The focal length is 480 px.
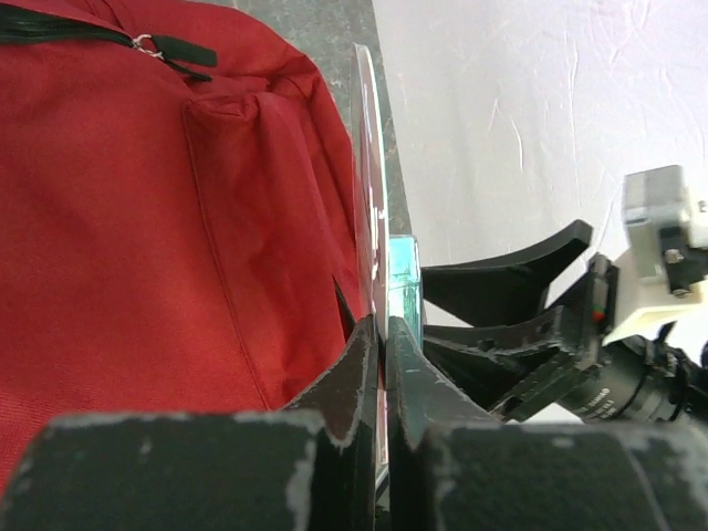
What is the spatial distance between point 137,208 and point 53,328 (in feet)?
0.227

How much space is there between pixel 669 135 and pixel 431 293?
0.439 meters

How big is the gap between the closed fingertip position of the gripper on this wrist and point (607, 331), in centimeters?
12.8

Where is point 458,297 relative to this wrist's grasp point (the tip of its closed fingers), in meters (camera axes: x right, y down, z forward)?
(0.060, 0.002, 0.161)

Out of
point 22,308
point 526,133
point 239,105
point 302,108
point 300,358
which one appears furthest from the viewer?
point 526,133

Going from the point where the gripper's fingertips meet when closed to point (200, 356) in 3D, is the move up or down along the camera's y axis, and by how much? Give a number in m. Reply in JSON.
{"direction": "down", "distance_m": 0.032}

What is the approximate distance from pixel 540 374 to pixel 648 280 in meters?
0.063

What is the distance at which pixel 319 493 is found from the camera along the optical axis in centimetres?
3.9

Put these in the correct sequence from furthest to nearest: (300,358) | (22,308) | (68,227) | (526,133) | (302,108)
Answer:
(526,133) > (302,108) > (300,358) > (68,227) > (22,308)

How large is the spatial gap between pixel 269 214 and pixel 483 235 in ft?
1.585

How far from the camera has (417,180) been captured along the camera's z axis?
2.375 feet

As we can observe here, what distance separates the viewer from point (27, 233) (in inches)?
7.65

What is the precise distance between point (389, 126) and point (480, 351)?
50.4 centimetres

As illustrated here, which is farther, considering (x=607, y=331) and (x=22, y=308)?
(x=607, y=331)

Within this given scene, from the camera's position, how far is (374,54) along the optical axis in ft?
2.133

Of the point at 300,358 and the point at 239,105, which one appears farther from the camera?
the point at 300,358

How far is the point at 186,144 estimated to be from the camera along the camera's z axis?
0.263 m

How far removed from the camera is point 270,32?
1.309ft

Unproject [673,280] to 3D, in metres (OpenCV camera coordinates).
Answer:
(0.131, 0.006, 0.186)

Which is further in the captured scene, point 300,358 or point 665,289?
point 300,358

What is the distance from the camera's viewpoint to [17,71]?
0.642 feet

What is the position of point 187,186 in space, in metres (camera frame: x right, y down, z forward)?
(-0.089, -0.043, 0.265)

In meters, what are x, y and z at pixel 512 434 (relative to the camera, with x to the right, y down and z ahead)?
(0.011, 0.012, 0.032)

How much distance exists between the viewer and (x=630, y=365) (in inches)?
9.25

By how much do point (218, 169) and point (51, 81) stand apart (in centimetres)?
8.7

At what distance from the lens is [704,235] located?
0.175 metres

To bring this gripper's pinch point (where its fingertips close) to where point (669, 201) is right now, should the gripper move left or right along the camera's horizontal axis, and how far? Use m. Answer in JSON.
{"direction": "right", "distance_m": 0.116}
